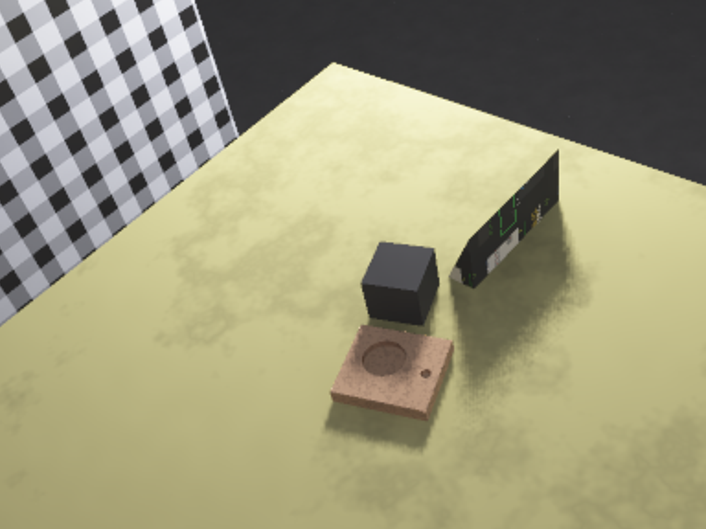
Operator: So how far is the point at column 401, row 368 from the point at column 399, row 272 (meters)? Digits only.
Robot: 0.067
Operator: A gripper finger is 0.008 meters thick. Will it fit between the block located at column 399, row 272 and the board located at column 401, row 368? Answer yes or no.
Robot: yes
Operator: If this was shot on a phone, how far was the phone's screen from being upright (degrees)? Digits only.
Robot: 44
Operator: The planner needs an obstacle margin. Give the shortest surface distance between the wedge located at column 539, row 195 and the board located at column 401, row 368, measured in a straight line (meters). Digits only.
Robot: 0.056
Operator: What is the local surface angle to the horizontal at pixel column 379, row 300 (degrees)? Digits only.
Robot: 90
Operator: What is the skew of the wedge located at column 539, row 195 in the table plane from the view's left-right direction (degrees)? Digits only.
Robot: 49
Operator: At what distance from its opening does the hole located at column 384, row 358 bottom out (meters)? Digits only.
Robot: 0.005
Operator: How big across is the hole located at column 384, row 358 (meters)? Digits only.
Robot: 0.030
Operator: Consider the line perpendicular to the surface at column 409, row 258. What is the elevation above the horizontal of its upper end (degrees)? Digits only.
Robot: 90
